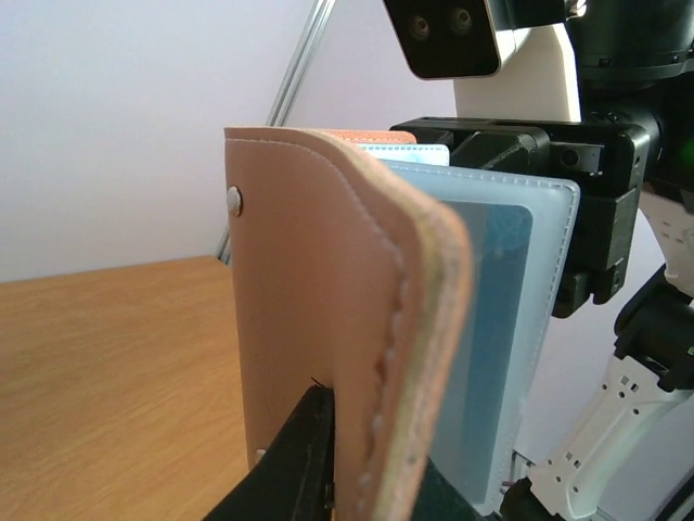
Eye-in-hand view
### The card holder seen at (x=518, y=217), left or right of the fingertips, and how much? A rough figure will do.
0.04 m to the right

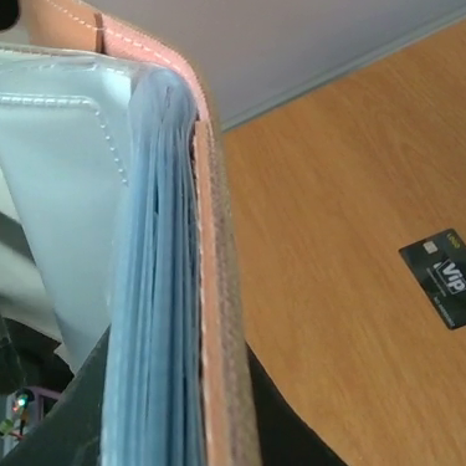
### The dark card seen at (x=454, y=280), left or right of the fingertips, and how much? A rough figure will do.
0.25 m to the right

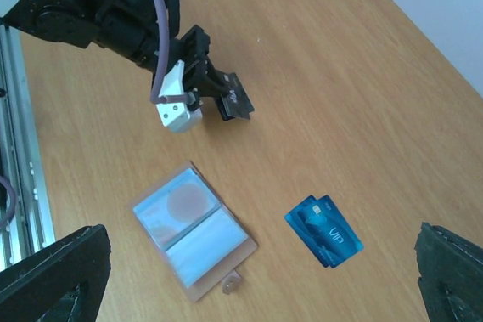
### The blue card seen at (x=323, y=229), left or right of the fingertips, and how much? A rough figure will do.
0.08 m to the right

